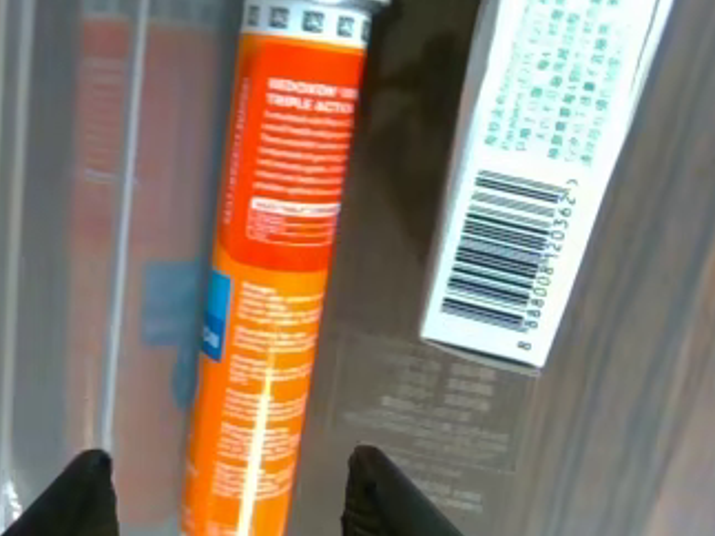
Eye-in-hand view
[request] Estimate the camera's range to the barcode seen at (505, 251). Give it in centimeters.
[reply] around 12.9 centimeters
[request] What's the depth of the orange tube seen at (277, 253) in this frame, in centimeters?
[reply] around 15.5 centimeters
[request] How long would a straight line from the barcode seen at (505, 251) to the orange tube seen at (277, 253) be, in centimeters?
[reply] around 5.0 centimeters
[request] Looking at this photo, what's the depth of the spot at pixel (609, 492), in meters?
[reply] around 0.196 meters
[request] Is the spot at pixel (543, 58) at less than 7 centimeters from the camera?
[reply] no
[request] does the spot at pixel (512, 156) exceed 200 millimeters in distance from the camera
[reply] no
